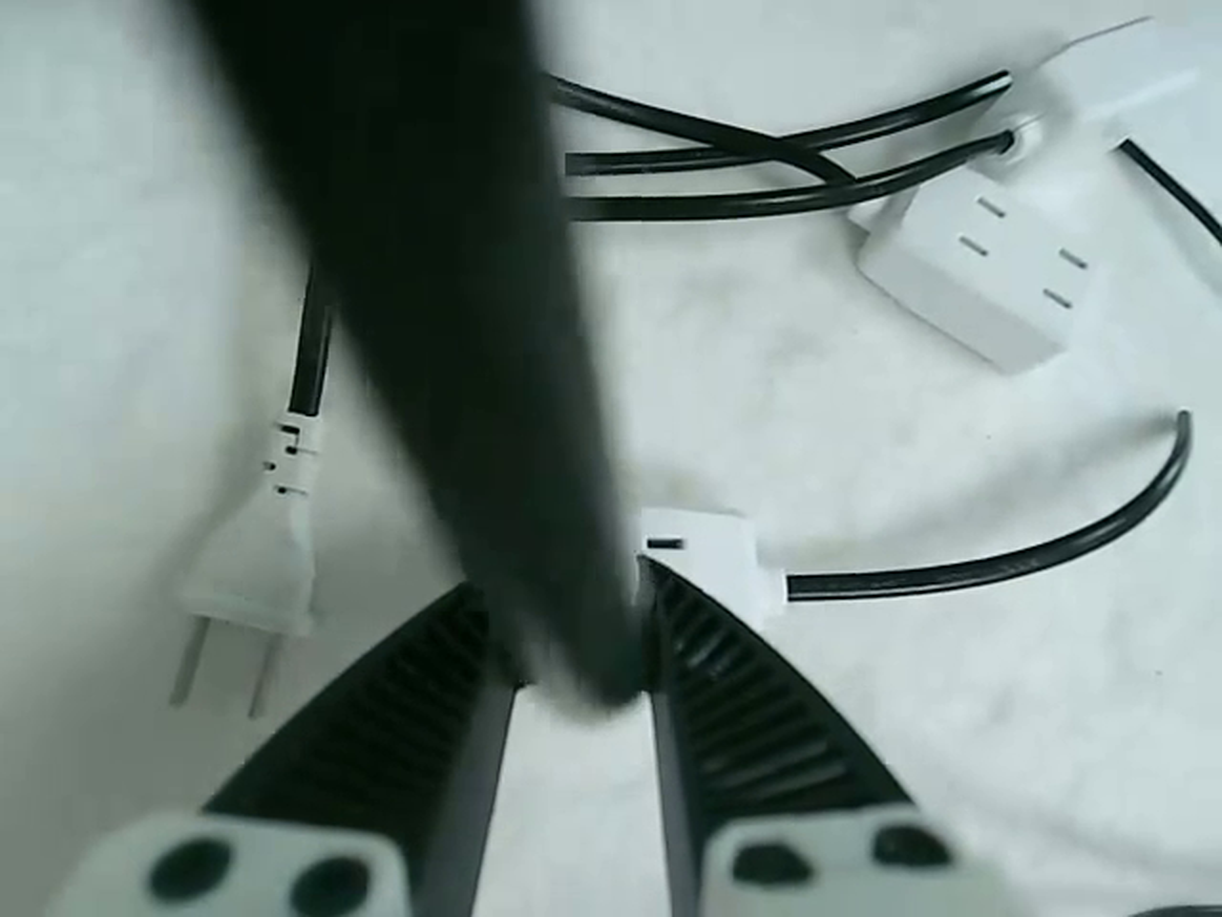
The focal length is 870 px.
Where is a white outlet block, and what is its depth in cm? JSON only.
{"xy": [980, 266], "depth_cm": 19.1}
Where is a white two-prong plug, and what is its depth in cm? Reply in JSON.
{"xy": [251, 568], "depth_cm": 15.8}
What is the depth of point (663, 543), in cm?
16.9
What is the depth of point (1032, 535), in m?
0.196
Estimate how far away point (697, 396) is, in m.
0.191
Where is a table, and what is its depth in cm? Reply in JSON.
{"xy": [115, 230], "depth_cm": 17.8}
